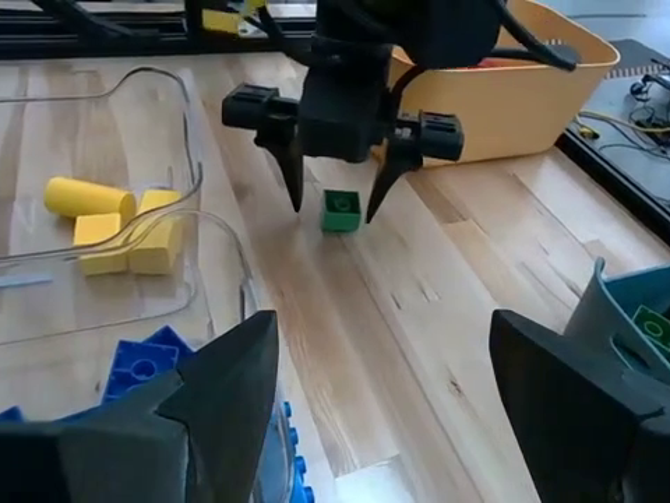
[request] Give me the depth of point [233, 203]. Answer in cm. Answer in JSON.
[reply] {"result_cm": 40.6}
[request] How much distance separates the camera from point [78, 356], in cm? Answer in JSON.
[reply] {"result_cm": 28.6}
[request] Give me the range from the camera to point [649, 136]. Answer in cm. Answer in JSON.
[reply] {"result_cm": 247.1}
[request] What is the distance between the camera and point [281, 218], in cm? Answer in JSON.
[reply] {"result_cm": 40.0}
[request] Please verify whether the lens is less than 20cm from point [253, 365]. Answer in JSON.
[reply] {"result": true}
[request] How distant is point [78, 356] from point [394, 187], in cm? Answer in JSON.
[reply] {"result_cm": 30.6}
